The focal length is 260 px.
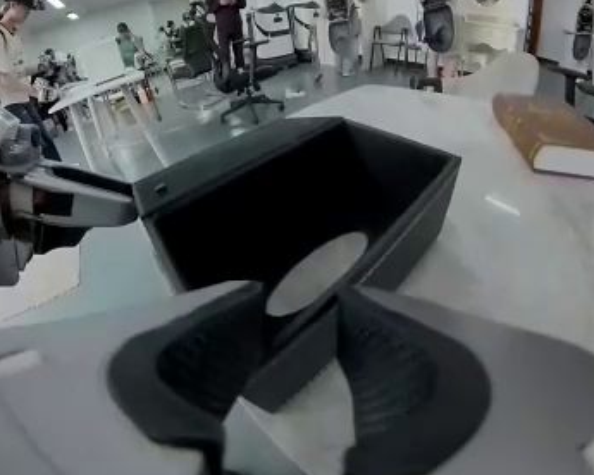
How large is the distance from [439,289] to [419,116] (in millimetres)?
375

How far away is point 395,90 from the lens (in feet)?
1.809

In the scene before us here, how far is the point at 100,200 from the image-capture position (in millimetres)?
193

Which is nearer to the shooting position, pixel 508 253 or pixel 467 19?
pixel 508 253

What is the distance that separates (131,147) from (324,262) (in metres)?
2.894

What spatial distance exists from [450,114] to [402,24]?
3.732m

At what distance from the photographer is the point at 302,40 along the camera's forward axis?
3.731 meters

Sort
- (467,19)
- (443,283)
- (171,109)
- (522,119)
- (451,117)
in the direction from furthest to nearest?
1. (171,109)
2. (467,19)
3. (451,117)
4. (522,119)
5. (443,283)

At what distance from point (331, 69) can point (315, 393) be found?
420.8 cm

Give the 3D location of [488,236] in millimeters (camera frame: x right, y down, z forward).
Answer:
(195, 10, 237)

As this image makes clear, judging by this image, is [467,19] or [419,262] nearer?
[419,262]

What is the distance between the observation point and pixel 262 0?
3.342 meters

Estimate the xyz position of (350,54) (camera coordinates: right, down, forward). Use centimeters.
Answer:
(74.9, -245.2, 288.7)

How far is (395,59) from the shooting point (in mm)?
3222

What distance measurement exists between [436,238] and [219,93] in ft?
12.163

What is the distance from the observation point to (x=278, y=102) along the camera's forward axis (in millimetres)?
2374

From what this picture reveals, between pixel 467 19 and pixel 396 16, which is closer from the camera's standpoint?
pixel 467 19

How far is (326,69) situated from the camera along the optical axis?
3430mm

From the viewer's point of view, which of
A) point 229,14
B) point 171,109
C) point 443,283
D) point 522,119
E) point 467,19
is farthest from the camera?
point 171,109

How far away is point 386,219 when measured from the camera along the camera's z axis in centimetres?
26.7

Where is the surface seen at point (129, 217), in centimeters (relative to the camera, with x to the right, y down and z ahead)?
(-15.1, -1.1, 21.5)

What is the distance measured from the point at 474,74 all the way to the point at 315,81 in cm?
265.4

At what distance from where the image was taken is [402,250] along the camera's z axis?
156 millimetres
